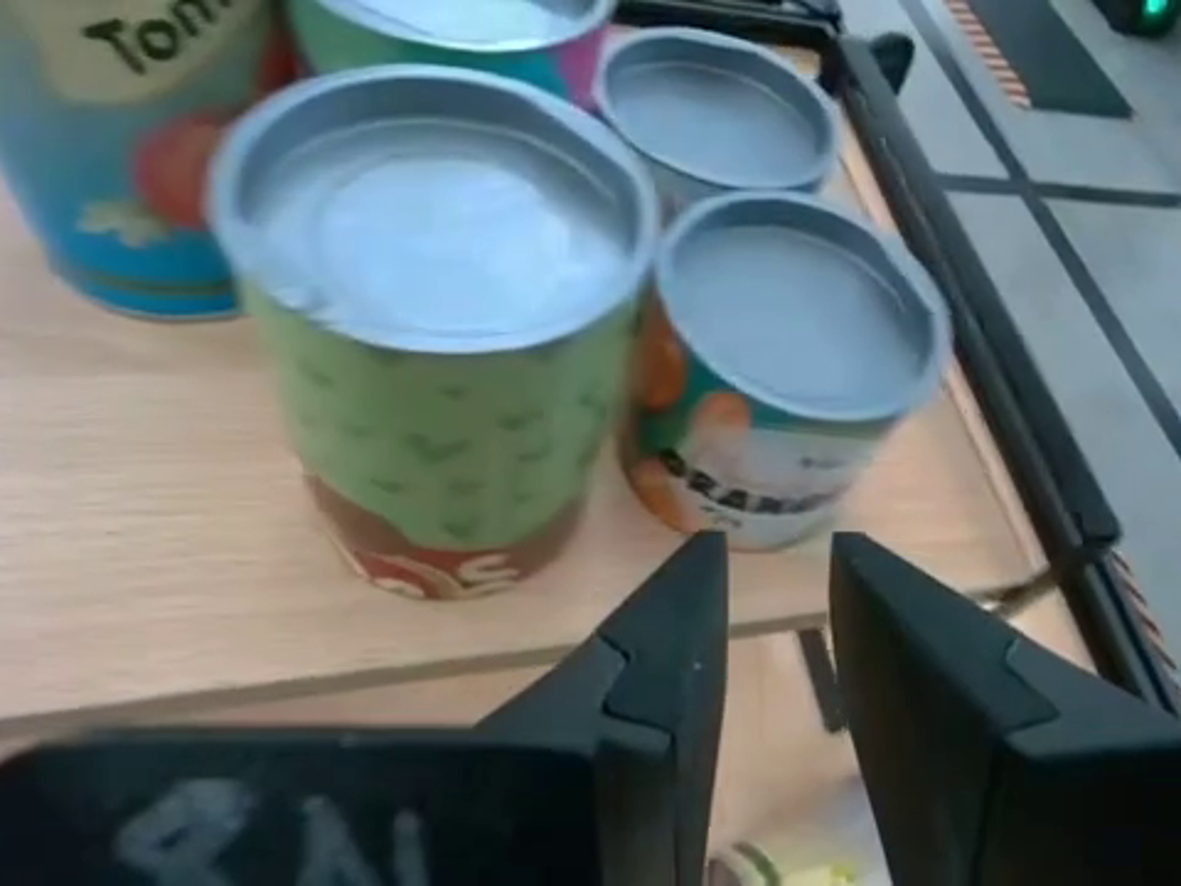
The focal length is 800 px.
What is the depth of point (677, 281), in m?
0.161
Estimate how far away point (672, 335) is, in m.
0.150
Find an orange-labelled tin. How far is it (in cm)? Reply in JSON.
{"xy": [788, 370], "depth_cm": 15.6}
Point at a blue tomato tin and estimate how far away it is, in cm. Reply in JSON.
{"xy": [104, 136], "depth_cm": 15.1}
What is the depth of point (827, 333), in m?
0.165
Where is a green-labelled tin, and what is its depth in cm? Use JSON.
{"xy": [434, 370], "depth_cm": 10.8}
